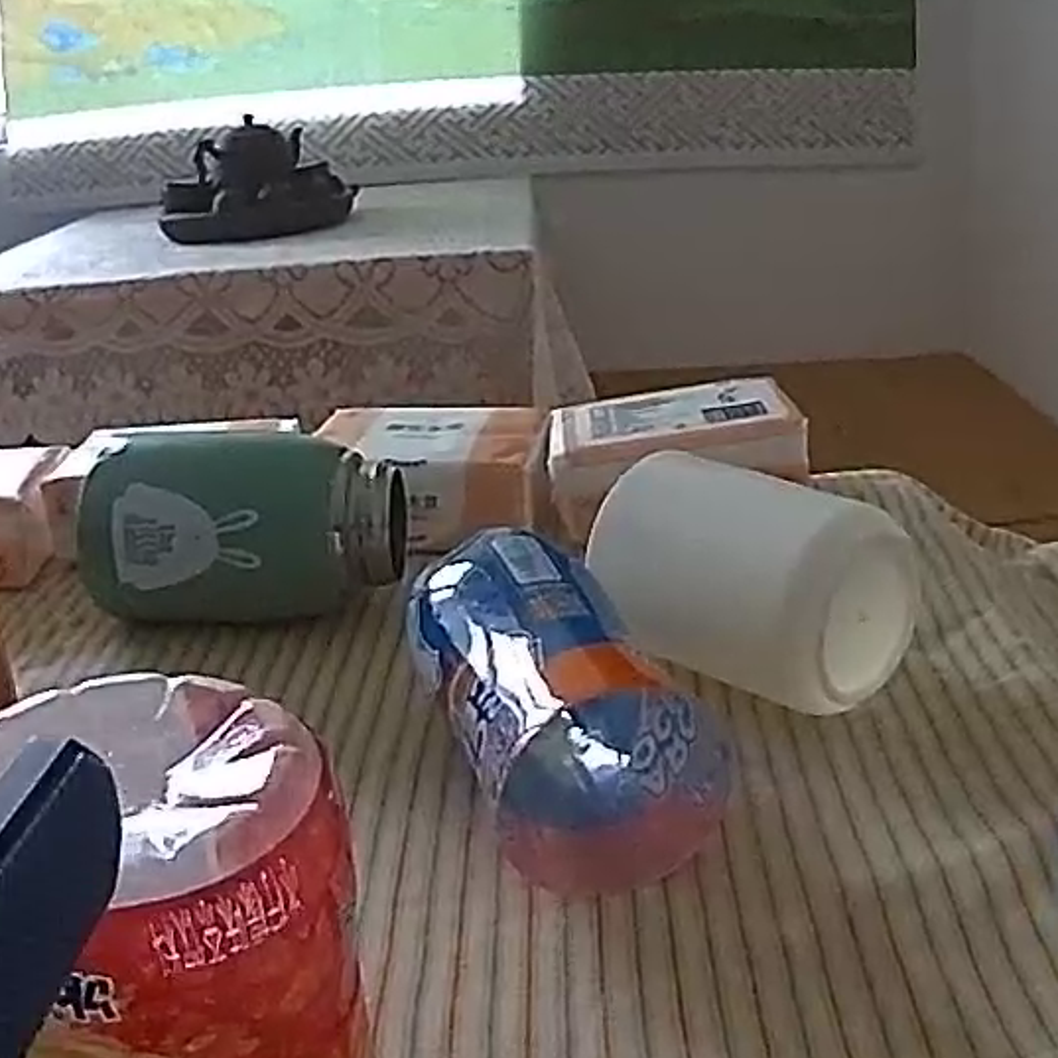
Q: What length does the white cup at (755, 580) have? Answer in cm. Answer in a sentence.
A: The maximum extent of the white cup at (755, 580) is roughly 11.7 centimetres.
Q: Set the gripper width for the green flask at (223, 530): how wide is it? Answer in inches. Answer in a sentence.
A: The width across the green flask at (223, 530) works out to 3.0 inches.
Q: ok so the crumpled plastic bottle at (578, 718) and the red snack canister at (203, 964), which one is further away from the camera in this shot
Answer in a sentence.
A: As for the crumpled plastic bottle at (578, 718) and the red snack canister at (203, 964), the farther away is the crumpled plastic bottle.
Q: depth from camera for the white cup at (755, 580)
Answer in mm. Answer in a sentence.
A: From the viewpoint of this photo, the white cup at (755, 580) is 378 millimetres away.
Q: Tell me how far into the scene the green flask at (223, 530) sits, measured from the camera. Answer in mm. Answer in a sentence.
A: Measured from the camera, the green flask at (223, 530) is 445 millimetres away.
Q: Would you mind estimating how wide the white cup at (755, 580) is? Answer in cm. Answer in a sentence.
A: The real-world width of the white cup at (755, 580) is close to 7.0 centimetres.
